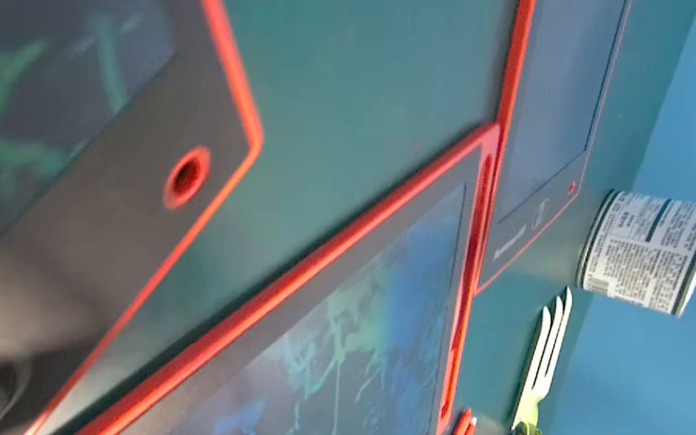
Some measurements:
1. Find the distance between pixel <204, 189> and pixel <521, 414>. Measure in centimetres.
39.8 cm
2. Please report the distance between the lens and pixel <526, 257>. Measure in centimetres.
33.8 cm
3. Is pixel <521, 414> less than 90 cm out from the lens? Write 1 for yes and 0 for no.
1
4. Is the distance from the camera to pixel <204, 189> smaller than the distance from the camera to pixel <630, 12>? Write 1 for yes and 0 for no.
1
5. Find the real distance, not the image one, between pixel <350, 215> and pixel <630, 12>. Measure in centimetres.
25.6 cm
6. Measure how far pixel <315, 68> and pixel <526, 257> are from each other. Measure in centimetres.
23.6 cm
